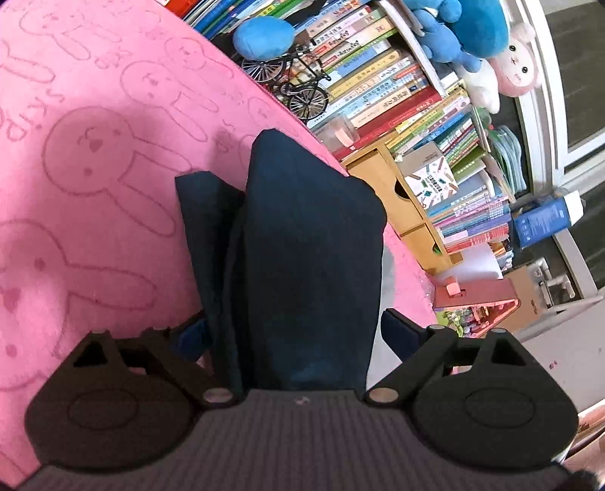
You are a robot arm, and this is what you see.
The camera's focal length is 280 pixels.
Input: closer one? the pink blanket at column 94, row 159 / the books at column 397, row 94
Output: pink blanket
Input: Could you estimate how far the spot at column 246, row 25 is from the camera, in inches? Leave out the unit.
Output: 10.5
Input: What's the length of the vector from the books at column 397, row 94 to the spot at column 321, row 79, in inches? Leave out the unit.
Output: 5.2
